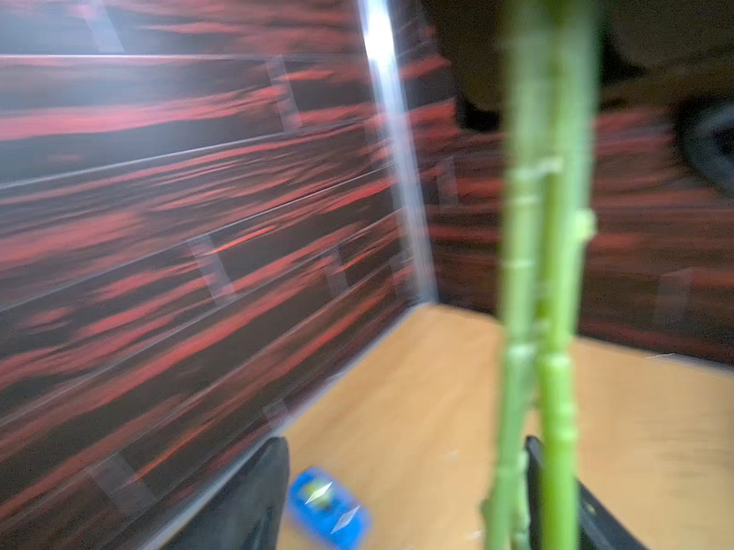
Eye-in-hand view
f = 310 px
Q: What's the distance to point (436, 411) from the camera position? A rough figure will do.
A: I'd say 556 millimeters.
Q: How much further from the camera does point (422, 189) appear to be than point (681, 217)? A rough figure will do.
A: Around 314 millimeters deeper.
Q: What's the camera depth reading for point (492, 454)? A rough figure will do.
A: Around 457 millimeters.
